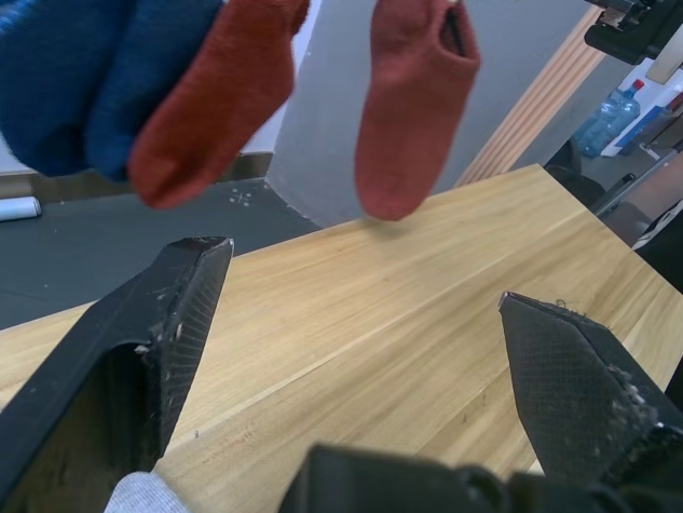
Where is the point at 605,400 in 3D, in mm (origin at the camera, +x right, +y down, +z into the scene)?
(43, 23, 69)

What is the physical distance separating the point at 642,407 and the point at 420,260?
329mm

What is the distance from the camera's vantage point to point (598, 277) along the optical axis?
433 mm

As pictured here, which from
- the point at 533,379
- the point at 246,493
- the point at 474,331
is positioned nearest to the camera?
the point at 533,379

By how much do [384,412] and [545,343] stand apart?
21.2cm

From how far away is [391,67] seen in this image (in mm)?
299

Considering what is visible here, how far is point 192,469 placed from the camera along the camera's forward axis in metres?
0.23

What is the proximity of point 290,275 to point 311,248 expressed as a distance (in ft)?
0.12

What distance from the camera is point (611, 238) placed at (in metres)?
0.49

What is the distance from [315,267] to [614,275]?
1.036 ft

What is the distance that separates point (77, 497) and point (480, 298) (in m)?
0.35

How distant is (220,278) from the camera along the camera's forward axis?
95 millimetres

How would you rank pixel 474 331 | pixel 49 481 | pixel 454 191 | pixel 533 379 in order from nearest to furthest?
pixel 49 481 < pixel 533 379 < pixel 474 331 < pixel 454 191

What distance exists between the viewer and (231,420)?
0.25m

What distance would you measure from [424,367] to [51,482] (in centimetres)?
27.9

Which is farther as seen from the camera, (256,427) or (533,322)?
(256,427)

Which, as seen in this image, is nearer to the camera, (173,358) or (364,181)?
(173,358)

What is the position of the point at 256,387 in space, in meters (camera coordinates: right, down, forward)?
(-0.054, 0.083, 0.272)

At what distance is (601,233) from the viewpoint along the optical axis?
488 mm

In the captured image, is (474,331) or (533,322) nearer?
(533,322)

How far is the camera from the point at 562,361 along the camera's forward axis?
81 millimetres

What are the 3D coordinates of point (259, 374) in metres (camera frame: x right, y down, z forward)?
(-0.053, 0.077, 0.278)

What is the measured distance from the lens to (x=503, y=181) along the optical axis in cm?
52.0
